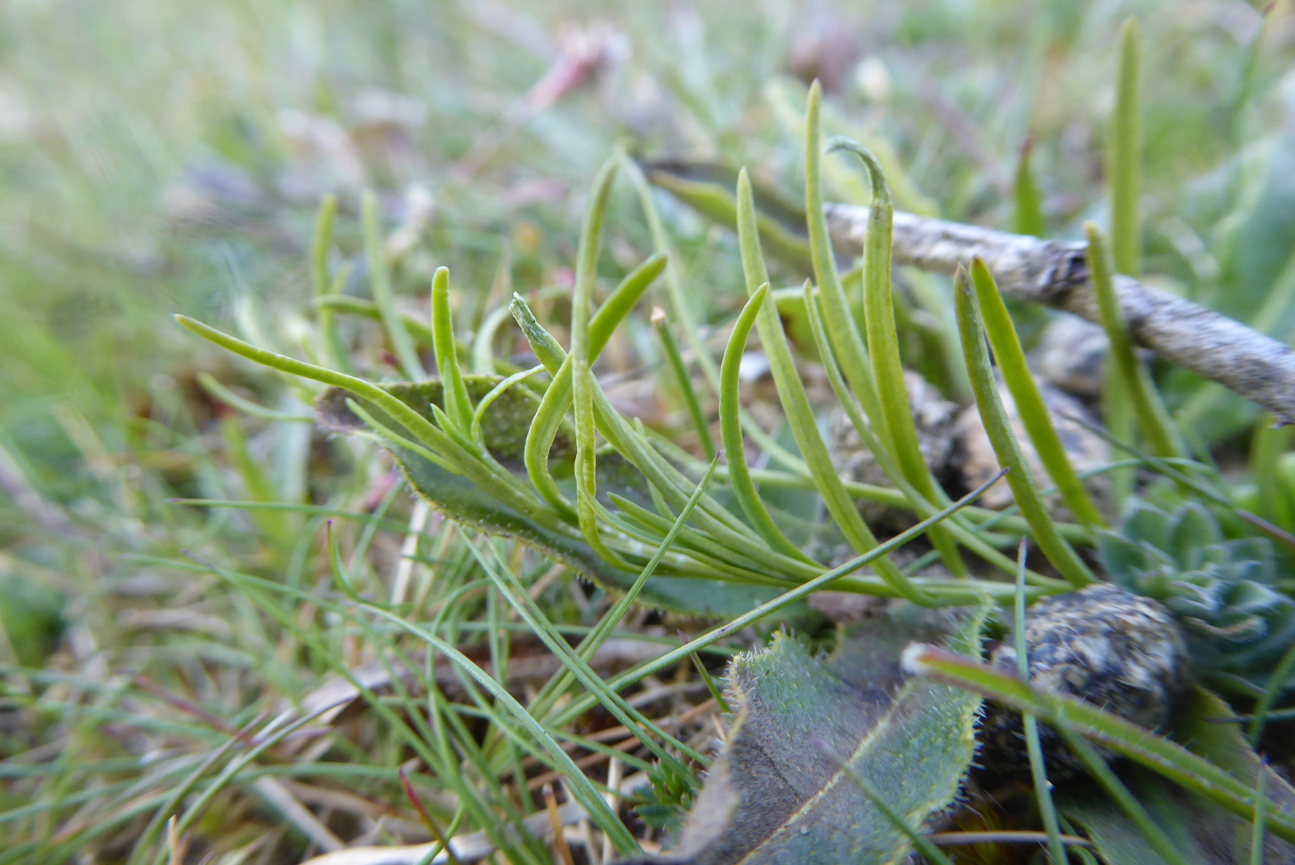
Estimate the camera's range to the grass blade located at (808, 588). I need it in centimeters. Approx. 4.3 cm.
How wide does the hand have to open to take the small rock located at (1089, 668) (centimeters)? Approx. 0.9 cm.
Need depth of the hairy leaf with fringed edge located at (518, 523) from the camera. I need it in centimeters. Approx. 4.9 cm.
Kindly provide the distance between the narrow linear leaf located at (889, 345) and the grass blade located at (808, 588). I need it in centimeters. Approx. 1.4 cm.
